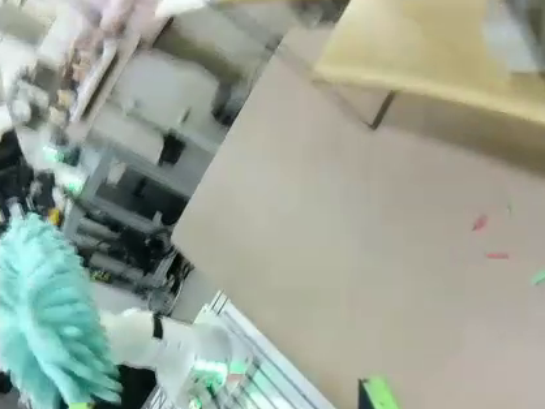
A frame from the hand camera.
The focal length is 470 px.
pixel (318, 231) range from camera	756 mm
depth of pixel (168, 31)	2262 mm
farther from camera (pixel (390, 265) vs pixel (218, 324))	Pixel (218, 324)
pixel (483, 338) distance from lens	494 mm
